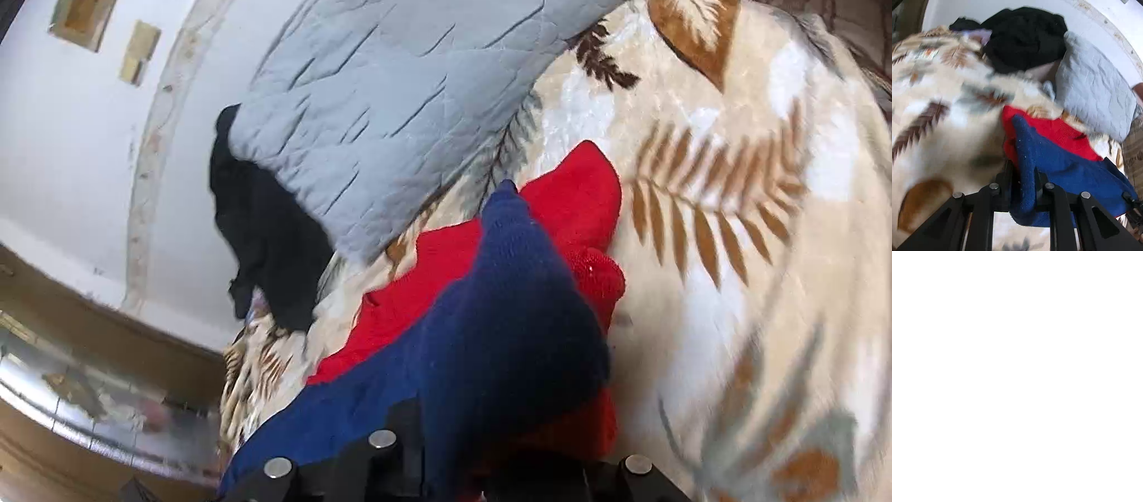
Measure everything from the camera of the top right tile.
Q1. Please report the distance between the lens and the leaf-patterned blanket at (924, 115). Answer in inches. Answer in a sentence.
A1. The camera is separated from the leaf-patterned blanket at (924, 115) by 7.7 in.

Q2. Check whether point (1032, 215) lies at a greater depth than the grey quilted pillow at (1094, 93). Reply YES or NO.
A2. NO

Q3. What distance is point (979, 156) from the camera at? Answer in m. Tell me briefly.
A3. The distance between the lens and point (979, 156) is 0.212 m.

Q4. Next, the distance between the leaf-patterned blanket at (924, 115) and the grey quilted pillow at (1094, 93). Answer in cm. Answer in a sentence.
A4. The direct distance between the leaf-patterned blanket at (924, 115) and the grey quilted pillow at (1094, 93) works out to 55.4 cm.

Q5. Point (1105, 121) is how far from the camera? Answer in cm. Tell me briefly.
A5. Point (1105, 121) has a depth from the camera of 43.0 cm.

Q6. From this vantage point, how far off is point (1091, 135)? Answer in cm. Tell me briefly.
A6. Point (1091, 135) appears at a camera distance of 43.6 cm.

